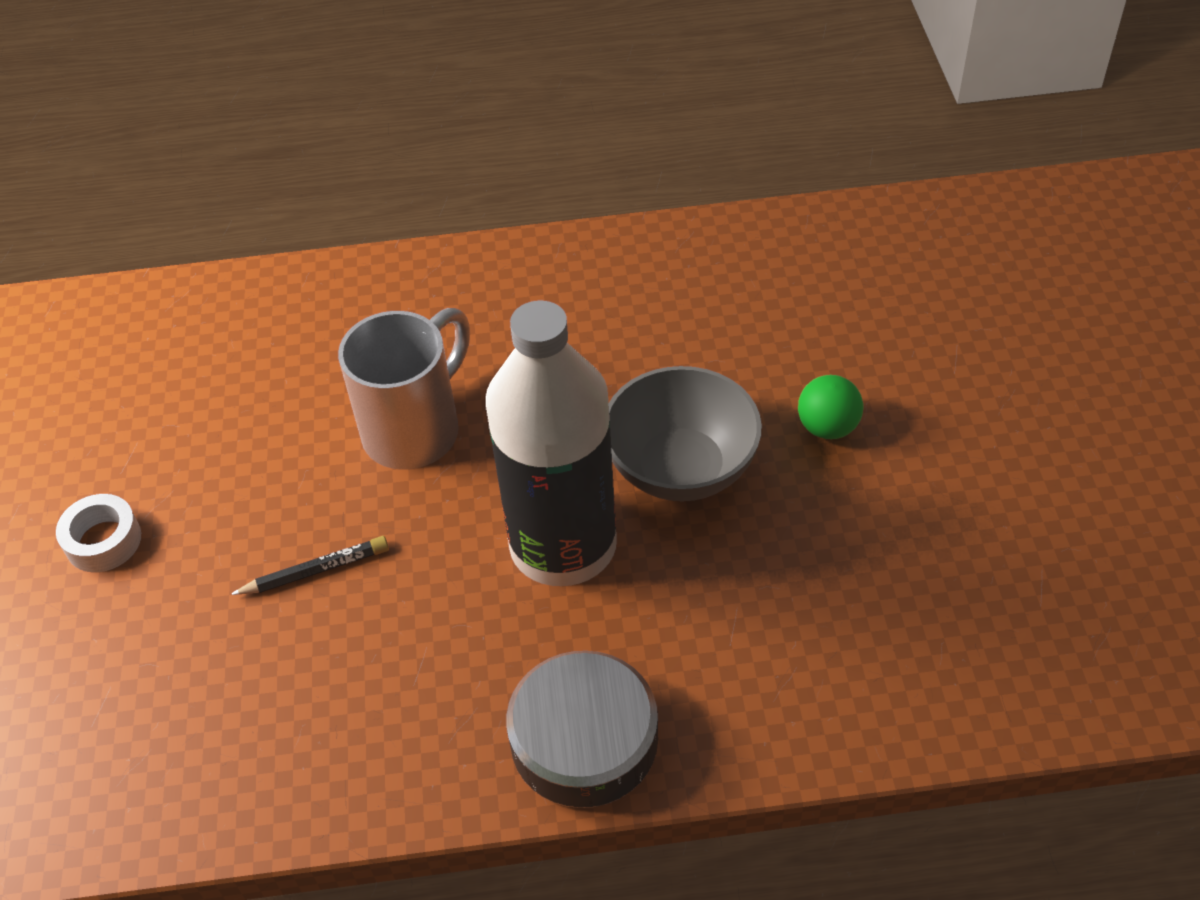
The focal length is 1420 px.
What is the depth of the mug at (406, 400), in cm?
94.1
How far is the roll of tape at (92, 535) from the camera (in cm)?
85.6
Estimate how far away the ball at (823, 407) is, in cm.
91.0
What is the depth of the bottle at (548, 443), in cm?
81.3
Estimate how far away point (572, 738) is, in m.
0.786
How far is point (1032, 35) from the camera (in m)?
2.119
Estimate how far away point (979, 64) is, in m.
2.149
